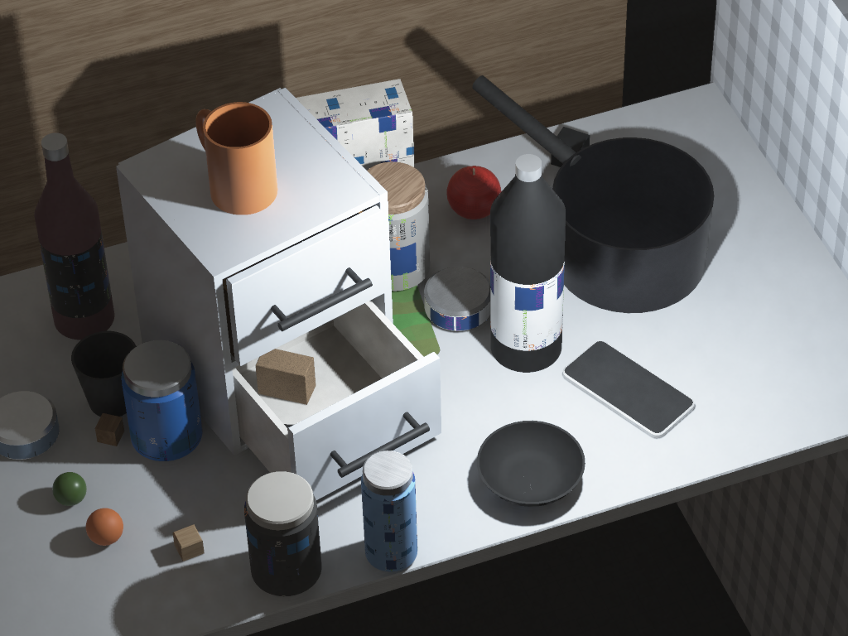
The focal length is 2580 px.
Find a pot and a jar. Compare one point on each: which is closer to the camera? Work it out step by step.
Pot: pixel (625, 214), depth ≈ 332.5 cm
Jar: pixel (282, 534), depth ≈ 283.8 cm
Depths: 283.8 < 332.5
Closer to the camera: jar
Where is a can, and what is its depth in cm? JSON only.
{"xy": [26, 425], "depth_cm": 306.1}
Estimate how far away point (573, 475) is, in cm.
301.5
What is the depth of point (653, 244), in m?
3.29
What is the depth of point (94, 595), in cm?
293.2
